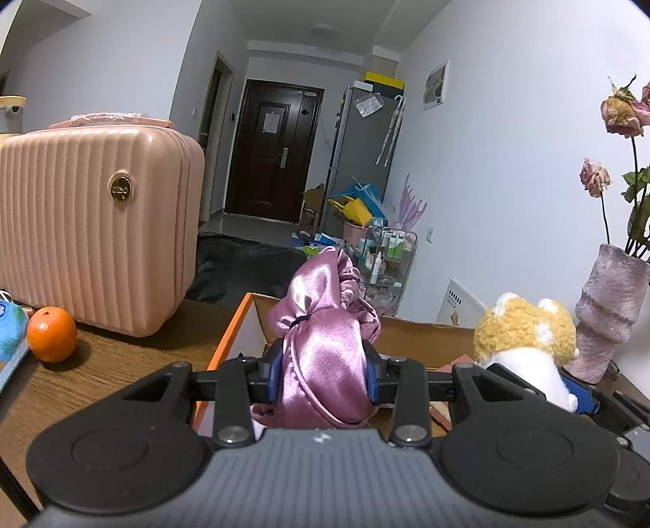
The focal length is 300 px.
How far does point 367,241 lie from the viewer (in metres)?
2.173

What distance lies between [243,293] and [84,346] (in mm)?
795

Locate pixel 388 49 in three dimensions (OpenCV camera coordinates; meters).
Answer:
(0.753, -2.565, 2.767)

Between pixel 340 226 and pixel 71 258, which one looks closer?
pixel 71 258

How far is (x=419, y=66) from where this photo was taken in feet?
6.935

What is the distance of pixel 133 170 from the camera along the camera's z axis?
0.741 ft

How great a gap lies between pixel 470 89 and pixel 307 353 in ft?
5.763

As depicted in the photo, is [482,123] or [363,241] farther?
[363,241]

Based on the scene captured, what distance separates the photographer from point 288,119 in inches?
159.33

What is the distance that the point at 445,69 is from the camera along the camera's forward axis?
1.570 metres

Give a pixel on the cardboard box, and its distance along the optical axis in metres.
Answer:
(243, 320), 0.283 metres

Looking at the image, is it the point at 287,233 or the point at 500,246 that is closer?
the point at 500,246

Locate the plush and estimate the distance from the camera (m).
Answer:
(524, 345), 0.160 m

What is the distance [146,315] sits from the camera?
0.914 feet

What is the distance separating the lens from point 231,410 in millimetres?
69

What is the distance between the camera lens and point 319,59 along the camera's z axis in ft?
11.615

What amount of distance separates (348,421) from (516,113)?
1330 mm

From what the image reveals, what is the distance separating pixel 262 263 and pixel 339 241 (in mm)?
1671

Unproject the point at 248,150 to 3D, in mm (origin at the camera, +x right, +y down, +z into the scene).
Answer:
(-1107, -1787, 4156)
